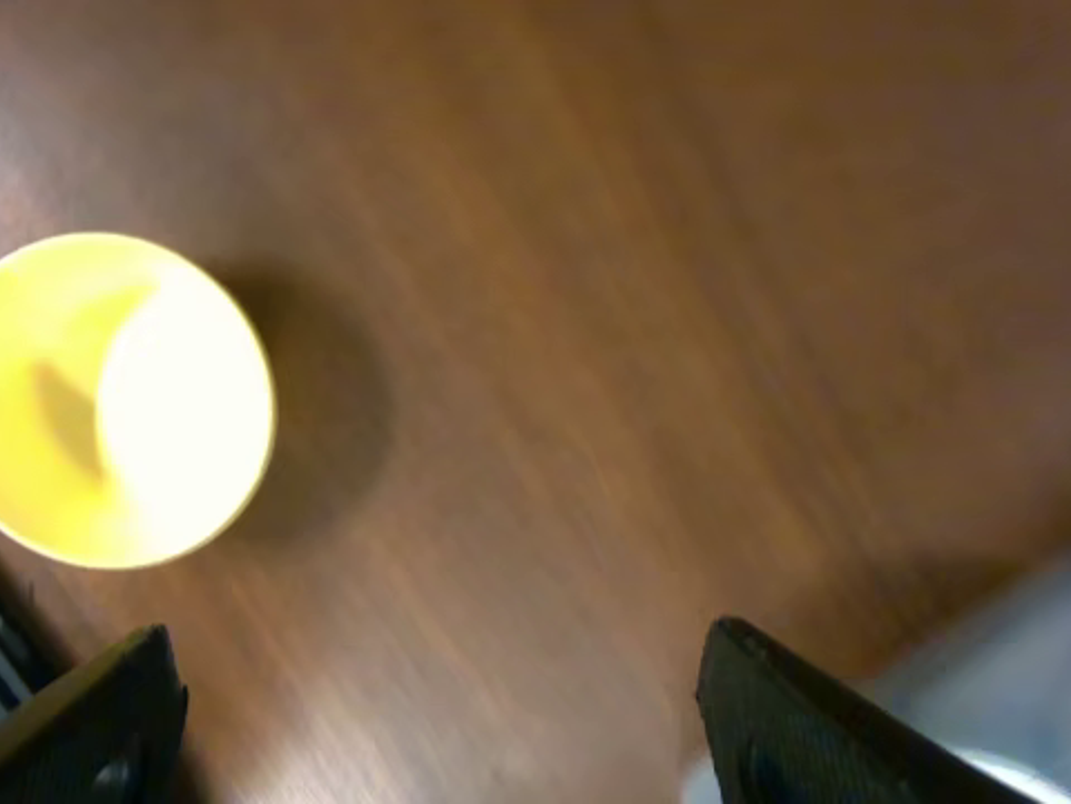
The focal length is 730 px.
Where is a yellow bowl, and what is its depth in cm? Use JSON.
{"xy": [101, 380], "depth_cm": 29.9}
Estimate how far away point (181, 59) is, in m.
0.282
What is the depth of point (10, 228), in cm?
28.8
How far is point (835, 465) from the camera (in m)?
0.322
